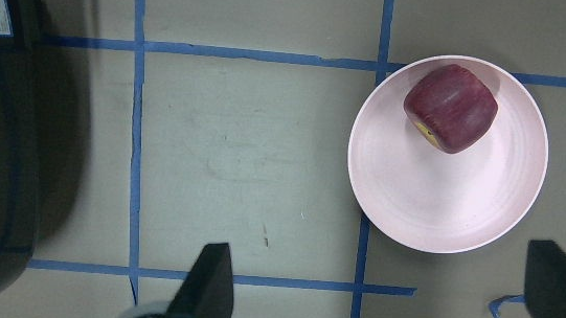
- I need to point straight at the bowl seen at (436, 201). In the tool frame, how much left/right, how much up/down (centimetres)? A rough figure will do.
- 8 cm right; 10 cm down
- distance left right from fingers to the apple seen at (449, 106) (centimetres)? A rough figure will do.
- 7 cm right
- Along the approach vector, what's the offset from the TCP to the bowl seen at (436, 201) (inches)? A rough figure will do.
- around 13 in
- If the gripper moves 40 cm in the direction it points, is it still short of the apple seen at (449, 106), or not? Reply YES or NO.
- NO
